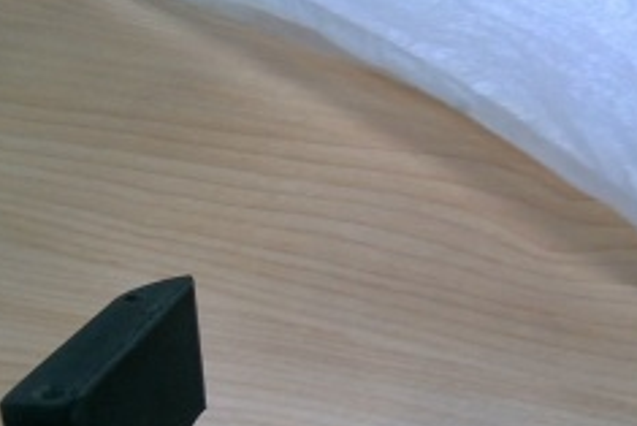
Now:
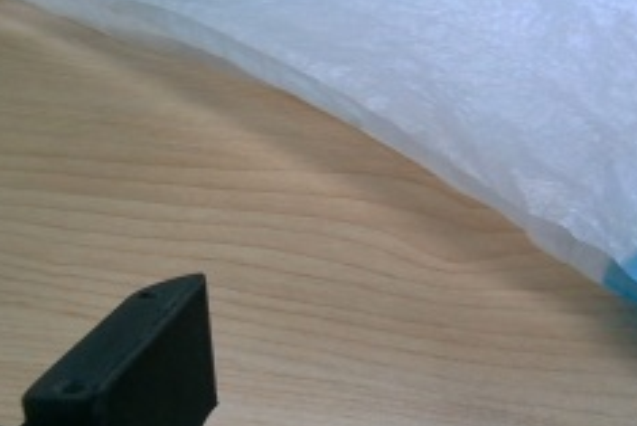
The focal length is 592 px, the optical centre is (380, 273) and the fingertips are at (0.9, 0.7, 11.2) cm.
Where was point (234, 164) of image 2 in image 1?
[323, 138]
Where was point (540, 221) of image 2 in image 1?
out of view
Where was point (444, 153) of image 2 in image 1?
[558, 143]
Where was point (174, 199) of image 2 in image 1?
[265, 169]
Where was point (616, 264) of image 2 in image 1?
out of view
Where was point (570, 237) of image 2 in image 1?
out of view
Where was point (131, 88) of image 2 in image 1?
[208, 54]
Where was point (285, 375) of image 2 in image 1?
[395, 353]
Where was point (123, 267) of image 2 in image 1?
[216, 233]
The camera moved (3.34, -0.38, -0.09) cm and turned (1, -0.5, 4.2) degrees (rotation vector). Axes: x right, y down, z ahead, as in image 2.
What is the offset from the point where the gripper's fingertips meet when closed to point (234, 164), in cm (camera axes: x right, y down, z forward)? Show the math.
Same point in image 1: (323, 138)
Lens distortion: small
Corrected for the turn = (323, 138) rotated by (-1, 0.5, -4.2) degrees = (319, 153)
Parallax in x = 319 − 234 = 85 px
Pixels from centre = 319 − 380 = -61 px
Depth = (focal length × move right − pixels from centre × move ahead) / parallax = (592 × 3.34 − (-61) × (-0.09)) / 85 = (1977.28 − 5.49) / 85 = 1971.79 / 85 = 23.2 cm
Right of the camera = (x − centre x) × depth / focal length = (234 − 380) × 23.2 / 592 = -5.7 cm
Down from the camera = (y − centre y) × depth / focal length = (164 − 273) × 23.2 / 592 = -4.3 cm
Offset = (right, down, depth) − fingertips = (-5.7, -4.3, 23.2) − (0.9, 0.7, 11.2) = (-6.6, -5.0, 12.0) cm
Between the fingers? no
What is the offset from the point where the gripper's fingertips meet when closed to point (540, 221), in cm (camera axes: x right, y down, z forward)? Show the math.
Same point in image 1: out of view, so can't triangulate
Estimated depth ≈ 17.8 cm
Right of the camera = (x − centre x) × depth / focal length = (540 − 380) × 17.8 / 592 = 4.8 cm
Down from the camera = (y − centre y) × depth / focal length = (221 − 273) × 17.8 / 592 = -1.6 cm
Offset = (right, down, depth) − fingertips = (4.8, -1.6, 17.8) − (0.9, 0.7, 11.2) = (3.9, -2.3, 6.6) cm
Between the fingers? no
